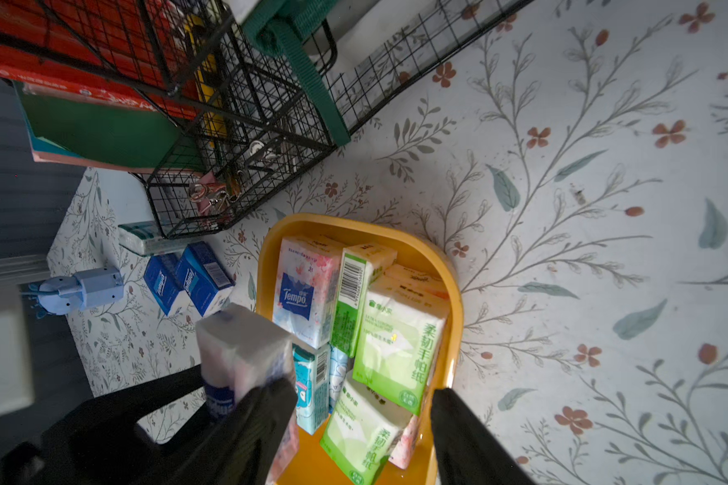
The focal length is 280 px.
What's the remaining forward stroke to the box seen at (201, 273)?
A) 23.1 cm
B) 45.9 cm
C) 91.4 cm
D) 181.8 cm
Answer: A
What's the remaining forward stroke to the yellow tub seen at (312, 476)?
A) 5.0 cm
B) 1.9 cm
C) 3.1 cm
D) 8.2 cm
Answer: D
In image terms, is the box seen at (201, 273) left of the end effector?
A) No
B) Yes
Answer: B
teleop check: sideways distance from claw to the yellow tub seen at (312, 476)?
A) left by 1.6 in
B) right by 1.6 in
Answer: A
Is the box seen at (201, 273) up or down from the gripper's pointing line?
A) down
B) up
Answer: A
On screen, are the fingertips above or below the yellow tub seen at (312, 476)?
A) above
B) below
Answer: A
